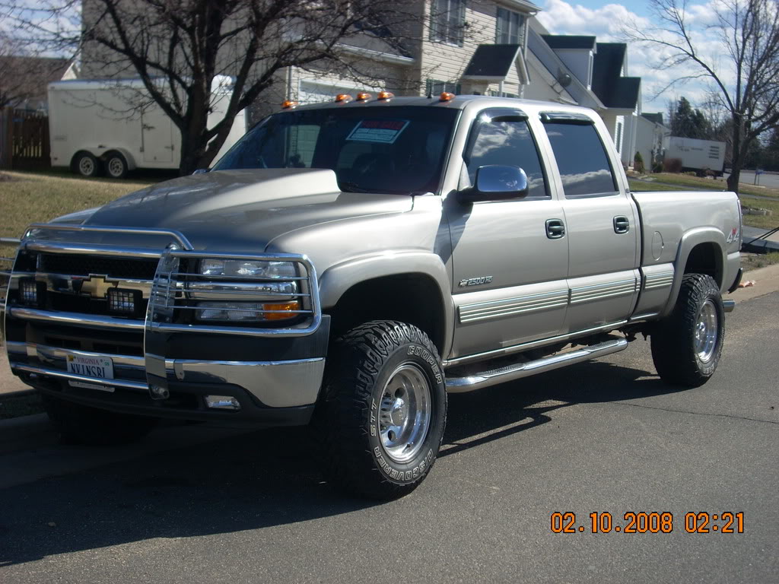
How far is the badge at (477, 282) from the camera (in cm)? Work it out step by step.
Opposite edges: (458, 283), (492, 279)
Real span: about 17.7 cm
Span in pixels = sqrt((492 - 458)^2 + (283 - 279)^2) = 34 px
Focal length: about 1220 px
Distance from the camera = focal length * real span / span in pixels = 1220 * 17.7 / 34 = 635.1 cm
